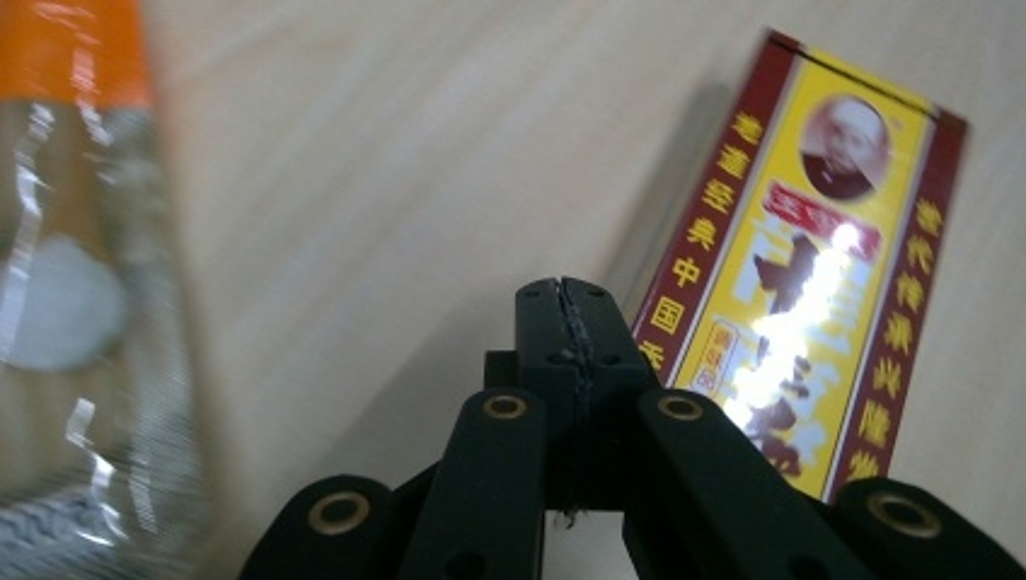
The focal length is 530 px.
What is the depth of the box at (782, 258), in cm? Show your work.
Actual size ≈ 6.5 cm
Edge pixels: (682, 213), (920, 320)
Size in pixels = √((920 − 682)² + (320 − 213)²) = 261 px
Distance = focal length × actual size ÷ size in pixels = 530 × 6.5 ÷ 261 = 13.2 cm
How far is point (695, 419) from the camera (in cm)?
6.9
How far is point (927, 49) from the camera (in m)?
0.177
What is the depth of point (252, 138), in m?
0.141
